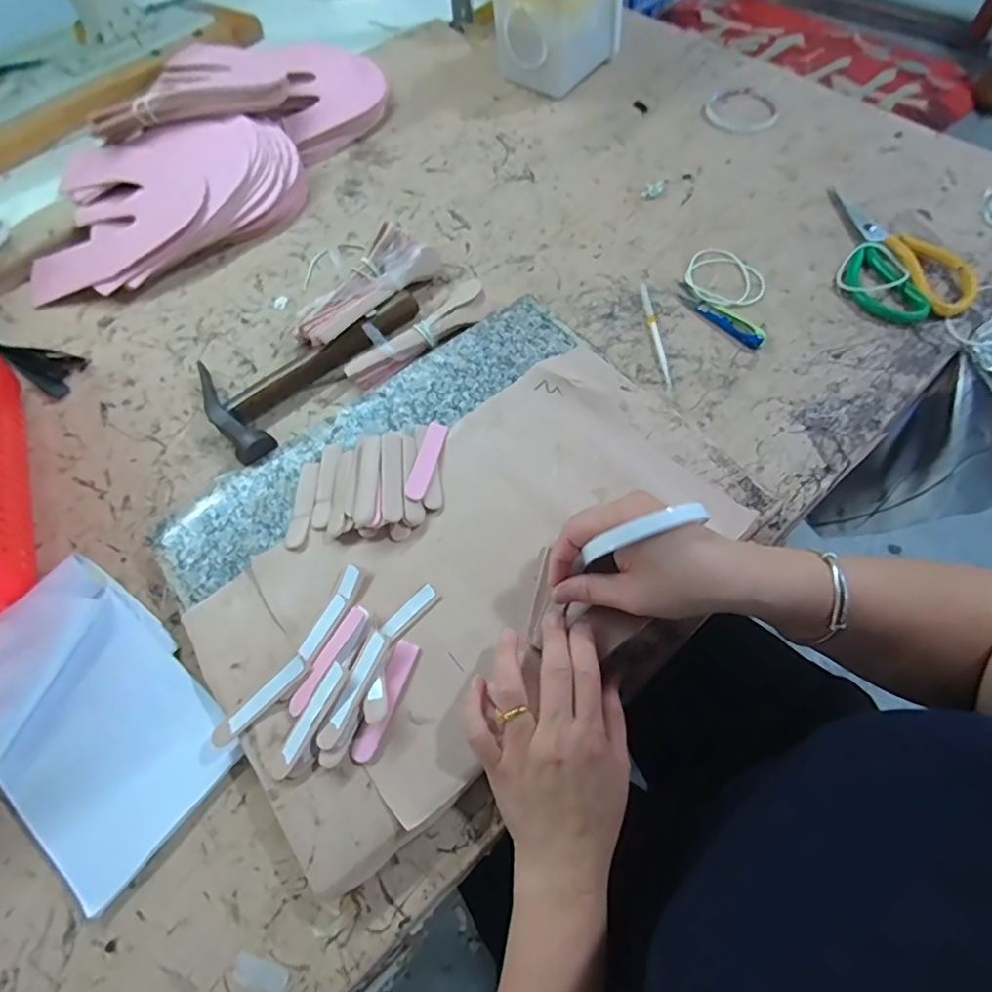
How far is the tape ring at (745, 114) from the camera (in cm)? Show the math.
Edge pixels: (703, 115), (776, 106)
True size across the line of sight ≈ 9.0 cm
Apparent size = √((776 - 703)² + (115 - 106)²) = 74 px
Focal length ≈ 560 px
Distance from the camera = focal length · true size / apparent size = 560 · 9.0 / 74 = 68.1 cm
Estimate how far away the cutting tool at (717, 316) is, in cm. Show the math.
Edge pixels: (678, 285), (765, 340)
True size across the line of sight ≈ 9.8 cm
Apparent size = √((765 - 678)² + (340 - 285)²) = 103 px
Distance from the camera = focal length · true size / apparent size = 560 · 9.8 / 103 = 53.3 cm
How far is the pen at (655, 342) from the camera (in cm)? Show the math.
Edge pixels: (642, 283), (669, 391)
True size across the line of sight ≈ 10.4 cm
Apparent size = √((669 - 642)² + (391 - 283)²) = 111 px
Distance from the camera = focal length · true size / apparent size = 560 · 10.4 / 111 = 52.5 cm
